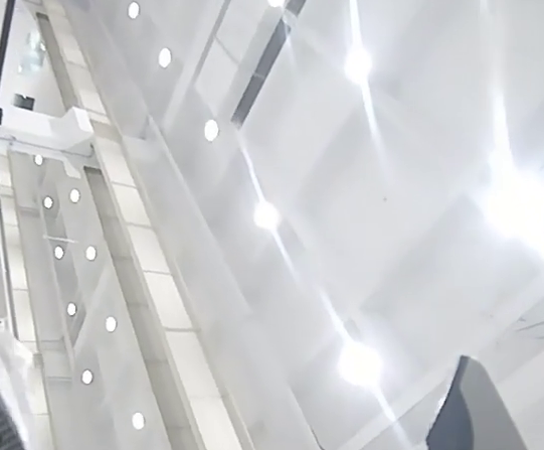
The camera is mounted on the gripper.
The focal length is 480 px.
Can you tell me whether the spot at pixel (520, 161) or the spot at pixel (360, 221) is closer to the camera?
the spot at pixel (520, 161)
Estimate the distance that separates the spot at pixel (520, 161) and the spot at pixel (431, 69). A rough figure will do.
approx. 1.3 m
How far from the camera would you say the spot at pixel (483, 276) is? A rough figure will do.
approx. 4.4 m
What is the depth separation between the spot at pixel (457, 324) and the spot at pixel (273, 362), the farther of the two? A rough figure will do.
approx. 1.1 m
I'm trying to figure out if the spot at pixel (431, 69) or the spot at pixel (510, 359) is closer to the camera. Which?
the spot at pixel (510, 359)
